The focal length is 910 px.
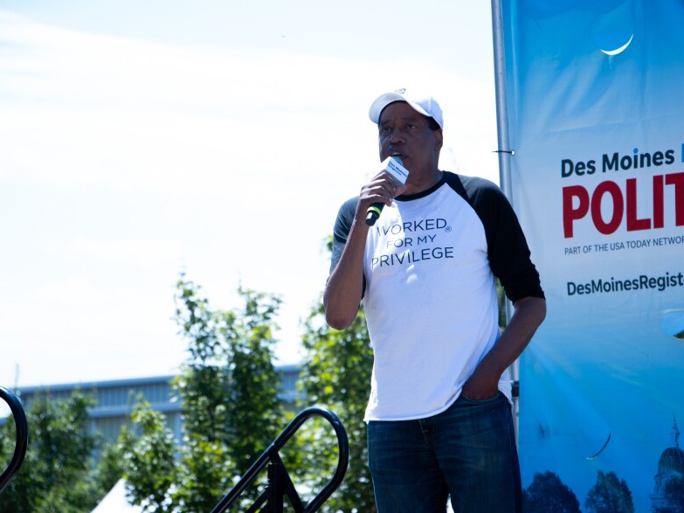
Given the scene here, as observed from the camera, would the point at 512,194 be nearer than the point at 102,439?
Yes

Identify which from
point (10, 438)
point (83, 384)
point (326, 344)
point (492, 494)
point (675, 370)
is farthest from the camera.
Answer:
point (83, 384)

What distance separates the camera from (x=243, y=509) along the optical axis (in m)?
8.38

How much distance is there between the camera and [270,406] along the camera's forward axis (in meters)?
8.89

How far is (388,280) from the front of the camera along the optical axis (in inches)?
113

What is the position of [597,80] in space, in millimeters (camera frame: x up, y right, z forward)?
(709, 1033, 3687)

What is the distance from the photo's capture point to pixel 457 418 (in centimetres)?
269

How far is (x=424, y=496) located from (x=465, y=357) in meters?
0.45

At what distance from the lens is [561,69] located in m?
3.77

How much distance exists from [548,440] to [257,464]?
121cm

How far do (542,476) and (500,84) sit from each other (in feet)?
5.39

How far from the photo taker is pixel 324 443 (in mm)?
7895

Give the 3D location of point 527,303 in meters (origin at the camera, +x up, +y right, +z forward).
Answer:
(-0.15, 0.59, 2.89)

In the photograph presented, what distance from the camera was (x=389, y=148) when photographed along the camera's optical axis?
2.98 meters

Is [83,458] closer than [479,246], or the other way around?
[479,246]

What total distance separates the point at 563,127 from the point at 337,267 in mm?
1378

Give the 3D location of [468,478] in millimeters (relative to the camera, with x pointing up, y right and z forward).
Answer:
(-654, 374, 2694)

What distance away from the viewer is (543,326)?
12.4 ft

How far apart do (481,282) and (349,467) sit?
16.5ft

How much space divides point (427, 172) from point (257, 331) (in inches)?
250

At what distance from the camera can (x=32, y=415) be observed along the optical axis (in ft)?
67.7

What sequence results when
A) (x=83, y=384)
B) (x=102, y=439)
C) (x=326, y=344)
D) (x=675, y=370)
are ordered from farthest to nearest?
(x=83, y=384), (x=102, y=439), (x=326, y=344), (x=675, y=370)

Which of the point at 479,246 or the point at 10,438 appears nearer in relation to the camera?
the point at 479,246
